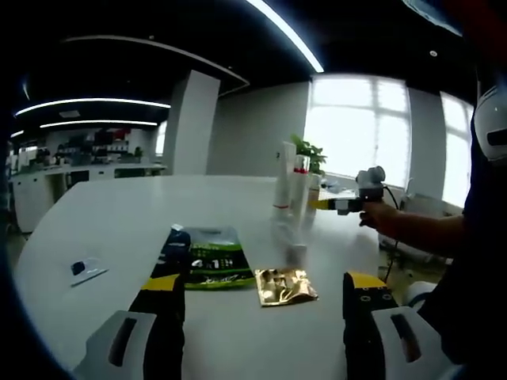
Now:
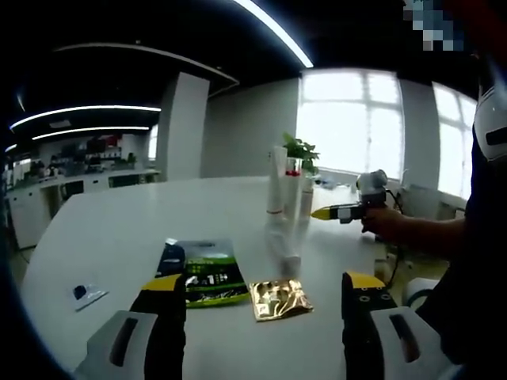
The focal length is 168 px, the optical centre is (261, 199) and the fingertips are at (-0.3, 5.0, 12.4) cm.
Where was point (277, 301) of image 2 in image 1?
[283, 287]
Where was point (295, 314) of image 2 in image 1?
[300, 301]
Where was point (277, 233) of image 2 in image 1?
[283, 224]
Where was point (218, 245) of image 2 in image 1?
[224, 233]
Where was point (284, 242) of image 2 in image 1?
[290, 232]
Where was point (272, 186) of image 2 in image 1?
[280, 181]
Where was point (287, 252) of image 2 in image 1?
[292, 241]
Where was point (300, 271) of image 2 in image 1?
[306, 260]
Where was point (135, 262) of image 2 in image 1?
[138, 244]
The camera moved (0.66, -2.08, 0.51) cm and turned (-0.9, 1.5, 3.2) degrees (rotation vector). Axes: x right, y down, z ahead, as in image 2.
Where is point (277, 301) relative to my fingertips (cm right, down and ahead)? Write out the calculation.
Match in image 1: (283, 287)
Lens distortion: too large to triangulate
Depth by eye ≈ 16.3 cm
Right of the camera ≈ 1.8 cm
Down from the camera ≈ 11.4 cm
Offset = (right, down, depth) - fingertips = (1.8, 11.4, 16.3) - (-0.3, 5.0, 12.4) = (2.1, 6.4, 3.9) cm
Between the fingers? no
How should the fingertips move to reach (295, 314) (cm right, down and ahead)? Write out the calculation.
Match in image 1: (300, 301)
Lens distortion: too large to triangulate
Depth by eye ≈ 14.4 cm
Right of the camera ≈ 3.5 cm
Down from the camera ≈ 12.1 cm
Offset = (right, down, depth) - fingertips = (3.5, 12.1, 14.4) - (-0.3, 5.0, 12.4) = (3.8, 7.1, 2.0) cm
Between the fingers? no
